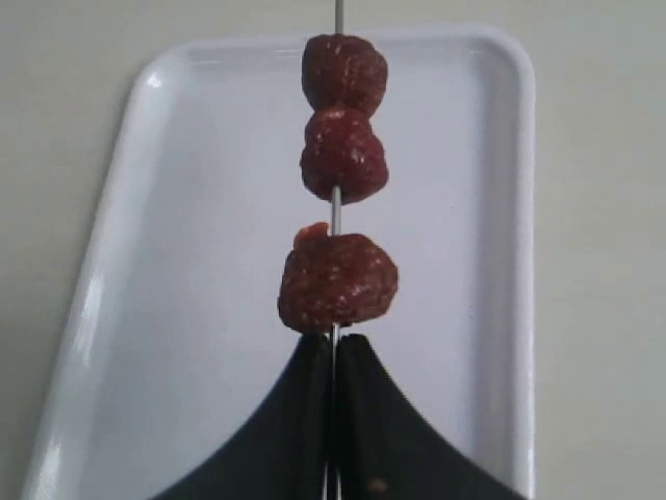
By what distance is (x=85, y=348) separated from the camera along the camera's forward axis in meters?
0.227

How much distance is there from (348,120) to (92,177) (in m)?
0.194

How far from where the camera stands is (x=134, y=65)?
27.9cm

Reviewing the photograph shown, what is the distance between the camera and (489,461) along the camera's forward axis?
6.97 inches

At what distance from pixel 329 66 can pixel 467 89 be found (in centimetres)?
12.2

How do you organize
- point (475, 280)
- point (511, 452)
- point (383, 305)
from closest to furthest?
point (383, 305) < point (511, 452) < point (475, 280)

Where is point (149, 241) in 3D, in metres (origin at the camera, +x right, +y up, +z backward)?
(-0.085, -0.005, -0.239)

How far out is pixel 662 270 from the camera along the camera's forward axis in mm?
183

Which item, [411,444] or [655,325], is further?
[655,325]

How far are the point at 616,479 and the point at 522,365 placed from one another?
0.044 m

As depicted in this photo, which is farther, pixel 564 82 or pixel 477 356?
pixel 564 82

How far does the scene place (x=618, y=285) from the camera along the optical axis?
0.606ft

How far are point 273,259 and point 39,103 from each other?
0.576 feet

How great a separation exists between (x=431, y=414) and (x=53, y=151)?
0.758 ft

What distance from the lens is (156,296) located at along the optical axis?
0.229 metres

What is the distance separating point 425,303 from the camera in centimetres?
19.9

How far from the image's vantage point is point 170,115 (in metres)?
0.258

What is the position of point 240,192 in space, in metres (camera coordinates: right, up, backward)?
(-0.041, 0.017, -0.234)

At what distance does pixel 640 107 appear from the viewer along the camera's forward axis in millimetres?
202

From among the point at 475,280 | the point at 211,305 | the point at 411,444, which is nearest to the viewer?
the point at 411,444

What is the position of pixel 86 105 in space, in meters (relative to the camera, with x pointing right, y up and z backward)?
(-0.132, 0.067, -0.279)

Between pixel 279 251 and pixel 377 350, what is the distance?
5.9cm

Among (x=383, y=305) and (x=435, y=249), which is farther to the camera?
(x=435, y=249)
